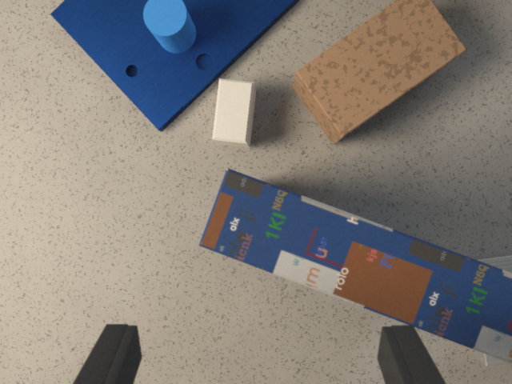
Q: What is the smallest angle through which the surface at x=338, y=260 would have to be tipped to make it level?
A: about 0 degrees
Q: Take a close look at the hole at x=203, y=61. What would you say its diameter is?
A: about 1.1 cm
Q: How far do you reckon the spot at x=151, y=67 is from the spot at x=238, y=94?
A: about 7.1 cm
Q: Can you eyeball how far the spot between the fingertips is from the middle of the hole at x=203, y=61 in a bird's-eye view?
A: about 13.5 cm
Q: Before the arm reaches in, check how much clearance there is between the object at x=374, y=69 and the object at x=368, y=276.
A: about 4.3 cm
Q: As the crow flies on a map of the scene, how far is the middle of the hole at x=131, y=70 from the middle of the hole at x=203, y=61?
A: about 5.1 cm
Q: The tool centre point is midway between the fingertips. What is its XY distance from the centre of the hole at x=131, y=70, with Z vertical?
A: about 15.4 cm
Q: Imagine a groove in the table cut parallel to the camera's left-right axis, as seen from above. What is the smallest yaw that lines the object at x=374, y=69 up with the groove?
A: about 35 degrees
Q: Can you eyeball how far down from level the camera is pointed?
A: about 88 degrees
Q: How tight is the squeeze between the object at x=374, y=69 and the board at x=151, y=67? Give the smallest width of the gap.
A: about 4.1 cm
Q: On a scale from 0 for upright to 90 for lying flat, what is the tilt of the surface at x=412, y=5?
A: about 90 degrees
